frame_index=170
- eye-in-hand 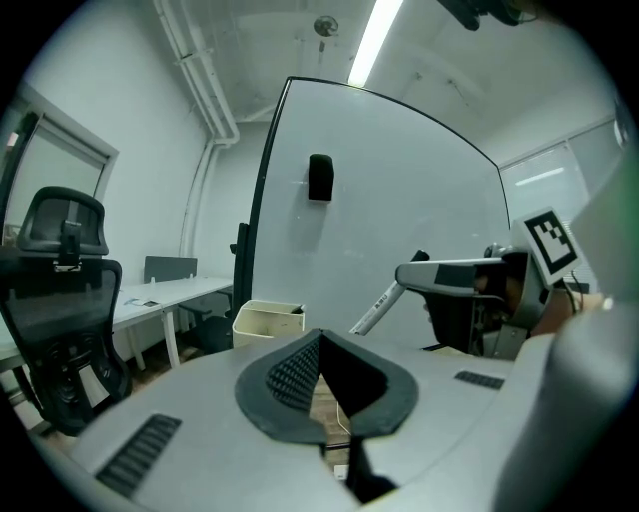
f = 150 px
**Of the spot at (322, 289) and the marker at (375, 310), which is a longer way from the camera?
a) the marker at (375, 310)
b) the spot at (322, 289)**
b

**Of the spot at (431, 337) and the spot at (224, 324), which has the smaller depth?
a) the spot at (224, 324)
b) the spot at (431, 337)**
b

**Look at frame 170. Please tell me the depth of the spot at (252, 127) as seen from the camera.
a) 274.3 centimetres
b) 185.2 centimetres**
b

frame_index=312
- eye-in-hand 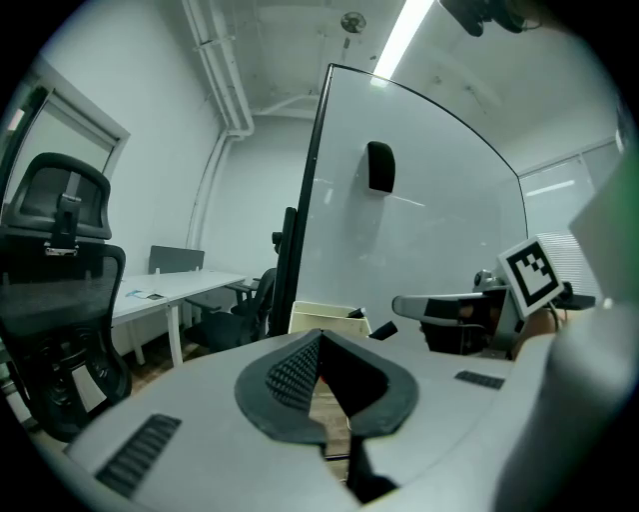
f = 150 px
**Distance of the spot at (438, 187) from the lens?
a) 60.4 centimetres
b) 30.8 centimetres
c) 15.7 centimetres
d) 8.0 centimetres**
b

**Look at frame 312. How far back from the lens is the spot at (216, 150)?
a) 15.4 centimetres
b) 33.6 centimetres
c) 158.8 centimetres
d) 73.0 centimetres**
c

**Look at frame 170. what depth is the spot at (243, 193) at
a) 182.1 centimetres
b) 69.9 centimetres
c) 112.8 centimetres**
a

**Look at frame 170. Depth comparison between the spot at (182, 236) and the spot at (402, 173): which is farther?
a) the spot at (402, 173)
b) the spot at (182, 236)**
b

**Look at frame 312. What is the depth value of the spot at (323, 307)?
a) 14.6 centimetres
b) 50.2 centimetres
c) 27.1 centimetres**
c

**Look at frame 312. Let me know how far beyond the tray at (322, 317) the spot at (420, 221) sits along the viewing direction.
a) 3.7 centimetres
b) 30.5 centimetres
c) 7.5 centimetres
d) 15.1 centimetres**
c

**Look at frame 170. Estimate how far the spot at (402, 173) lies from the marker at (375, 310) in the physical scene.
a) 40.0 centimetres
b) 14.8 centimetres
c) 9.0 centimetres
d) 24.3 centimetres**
a

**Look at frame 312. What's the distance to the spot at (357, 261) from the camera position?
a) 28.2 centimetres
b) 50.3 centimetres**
a

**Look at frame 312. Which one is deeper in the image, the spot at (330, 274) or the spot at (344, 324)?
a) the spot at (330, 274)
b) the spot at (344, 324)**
a

